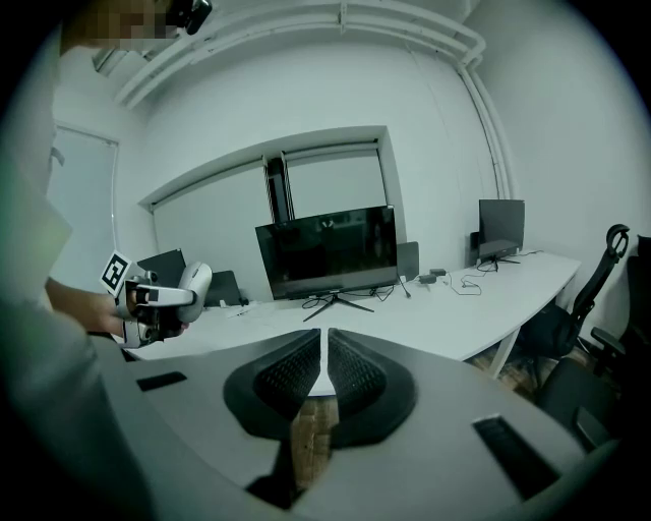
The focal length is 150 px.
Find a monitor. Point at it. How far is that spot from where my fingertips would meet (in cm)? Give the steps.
Where the fingertips would meet: at (317, 330), depth ~ 10.7 cm
Monitor: at (338, 252), depth ~ 66.5 cm
Ahead = object depth - fingertip depth = 66.5 - 10.7 = 55.8 cm
Right of the fingertips ~ 5.6 cm
Down from the fingertips ~ -7.5 cm
Straight-line distance = sqrt(ahead**2 + right**2 + down**2) = sqrt(55.8**2 + 5.6**2 + (-7.5)**2) = 56.6 cm
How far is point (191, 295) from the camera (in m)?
0.198
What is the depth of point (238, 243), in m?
1.047
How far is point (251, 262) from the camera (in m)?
1.072
